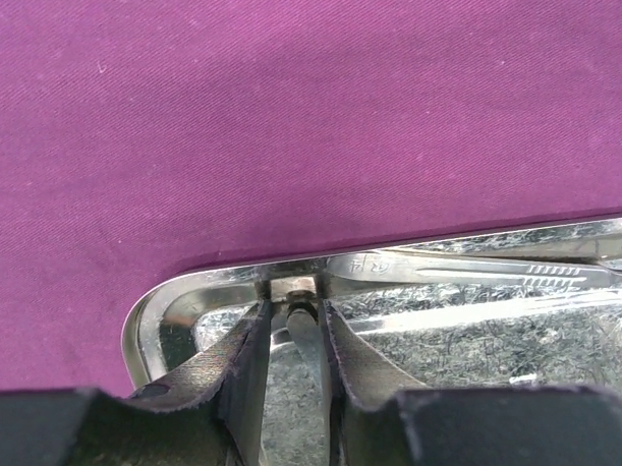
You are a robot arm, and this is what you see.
Q1. Estimate depth: point (290, 308). Use cm. Answer in a sentence.
A1. The camera is 14.7 cm from point (290, 308).

Q2. Camera-to-point (611, 172) range? Use cm. Tell me briefly.
A2. 13.0 cm, roughly.

Q3. Which is the far one, point (370, 388) or point (217, 216)? Tell me briefly.
A3. point (217, 216)

Q4. Looking at this photo, what's the depth of point (428, 315)? Use cm. Answer in a sentence.
A4. The camera is 15.0 cm from point (428, 315).

Q5. How far into the scene is point (270, 165), counting from the camera? Use cm. Tell me briefly.
A5. 12.9 cm.

Q6. Point (370, 388) from point (611, 172), distance? Use cm. Tell me briefly.
A6. Looks like 11.7 cm.

Q7. What depth does the camera see point (462, 90) at? Use cm. Answer in a sentence.
A7. The camera is 12.0 cm from point (462, 90).

